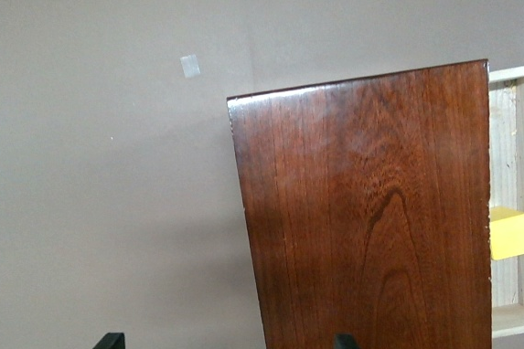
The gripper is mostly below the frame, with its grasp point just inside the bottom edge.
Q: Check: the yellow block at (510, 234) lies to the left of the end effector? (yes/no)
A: no
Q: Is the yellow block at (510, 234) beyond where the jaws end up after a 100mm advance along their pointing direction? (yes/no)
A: yes
